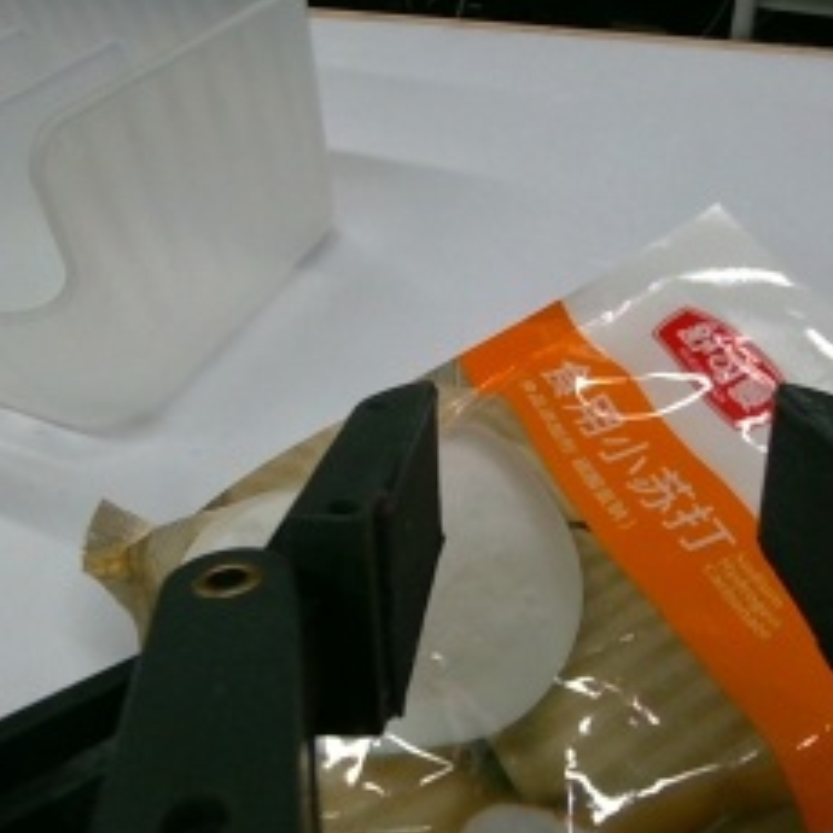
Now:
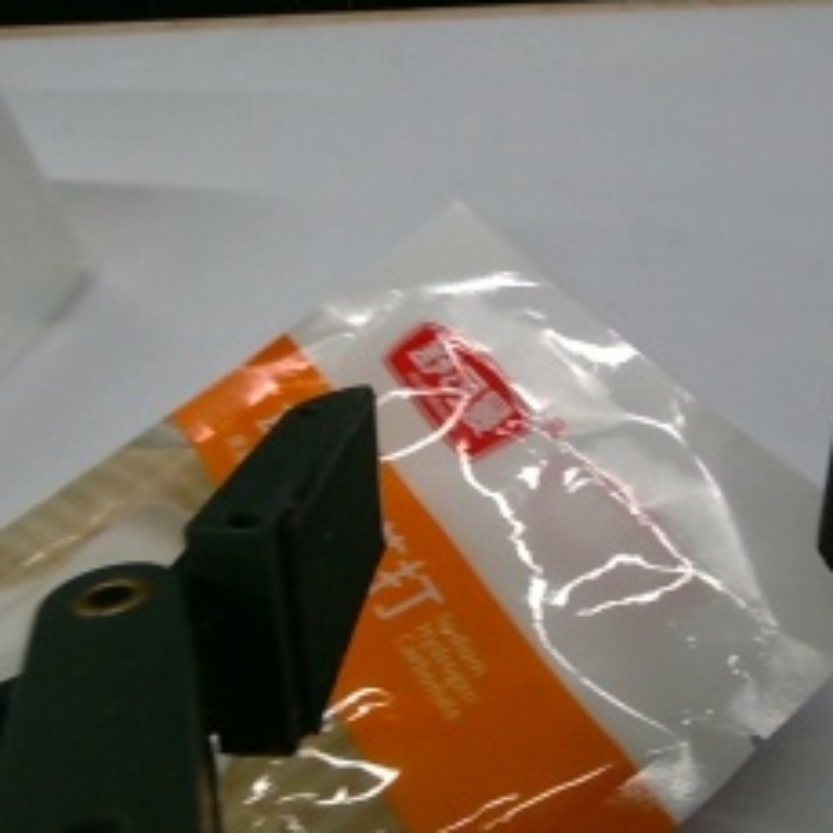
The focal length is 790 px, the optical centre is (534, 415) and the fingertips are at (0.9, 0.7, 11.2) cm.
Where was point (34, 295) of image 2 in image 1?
[292, 243]
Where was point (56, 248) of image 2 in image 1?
[317, 206]
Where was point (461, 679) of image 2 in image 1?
[763, 607]
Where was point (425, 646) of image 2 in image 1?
[728, 577]
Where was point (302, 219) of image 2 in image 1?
[527, 207]
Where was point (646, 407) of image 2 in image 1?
out of view
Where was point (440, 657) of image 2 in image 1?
[742, 587]
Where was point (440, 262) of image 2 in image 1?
[700, 256]
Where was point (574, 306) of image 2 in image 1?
[829, 308]
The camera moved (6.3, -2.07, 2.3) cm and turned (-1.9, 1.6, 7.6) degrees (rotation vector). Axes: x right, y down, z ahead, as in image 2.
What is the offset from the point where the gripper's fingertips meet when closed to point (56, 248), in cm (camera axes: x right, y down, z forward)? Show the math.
In image 1: (317, 206)
Lens distortion: small
With the camera's turn undone = (317, 206) rotated by (1.9, -1.6, -7.6) degrees = (263, 209)
Shift in x = 263 - 56 = 207 px
Pixels from centre = 263 - 534 = -271 px
Depth = (focal length · move right - pixels from centre · move ahead) / shift = (790 · 6.3 - (-271) · 2.3) / 207 = (4977 - (-623.3)) / 207 = 5600.3 / 207 = 27.1 cm
Right of the camera ≈ -16.6 cm
Down from the camera ≈ -5.8 cm
From the fingertips = (right, down, depth) - fingertips = (-16.6, -5.8, 27.1) - (0.9, 0.7, 11.2) = (-17.5, -6.5, 15.9) cm
Between the fingers? no
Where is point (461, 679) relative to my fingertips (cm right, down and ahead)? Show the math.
In image 1: (763, 607)
Lens distortion: small
With the camera's turn undone = (763, 607) rotated by (1.9, -1.6, -7.6) degrees = (759, 548)
Shift in x = 759 - 461 = 298 px
Pixels from centre = 759 - 534 = 225 px
Depth = (focal length · move right - pixels from centre · move ahead) / shift = (790 · 6.3 - 225 · 2.3) / 298 = (4977 - 517.5) / 298 = 4459.5 / 298 = 15.0 cm
Right of the camera = (x - centre x) · depth / focal length = (461 - 534) · 15.0 / 790 = -1.4 cm
Down from the camera = (y - centre y) · depth / focal length = (679 - 415) · 15.0 / 790 = 5.0 cm
From the fingertips = (right, down, depth) - fingertips = (-1.4, 5.0, 15.0) - (0.9, 0.7, 11.2) = (-2.3, 4.3, 3.8) cm
Between the fingers? no
